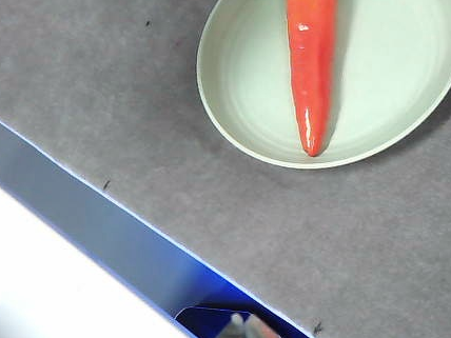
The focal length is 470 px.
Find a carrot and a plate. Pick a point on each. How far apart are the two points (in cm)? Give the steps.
Carrot: at (311, 6), depth ≈ 35.6 cm
Plate: at (402, 36), depth ≈ 35.7 cm
Difference across the image ≈ 7.1 cm
Depth difference = 35.7 − 35.6 = 0.1 cm
Total distance = √(difference across the image² + depth difference²) = √(7.1² + 0.1²) = 7.1 cm
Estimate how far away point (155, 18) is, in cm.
43.8
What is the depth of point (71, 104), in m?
0.44
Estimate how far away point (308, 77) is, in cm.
35.2
